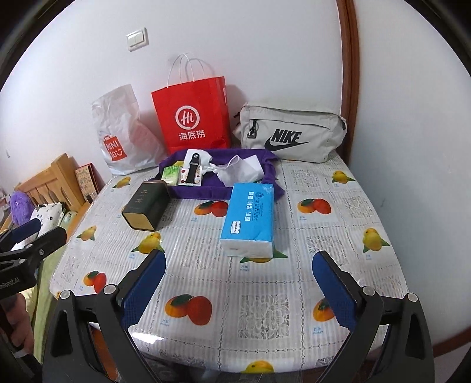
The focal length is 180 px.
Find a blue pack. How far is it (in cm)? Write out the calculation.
Pixel: (247, 229)
Opposite edges: (225, 219), (273, 220)
Size in pixels = √((273 − 225)² + (220 − 219)²) = 48 px
Actual size ≈ 8.6 cm
Distance from the camera = focal length × actual size / size in pixels = 180 × 8.6 / 48 = 32.2 cm
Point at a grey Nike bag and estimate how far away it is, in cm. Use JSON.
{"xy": [300, 130], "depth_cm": 51.1}
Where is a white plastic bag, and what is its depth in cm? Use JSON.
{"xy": [129, 148], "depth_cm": 51.6}
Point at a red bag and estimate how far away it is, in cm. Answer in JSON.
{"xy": [192, 110], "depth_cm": 51.7}
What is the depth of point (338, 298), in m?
0.073
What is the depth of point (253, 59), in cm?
50.6
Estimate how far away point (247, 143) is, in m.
0.579
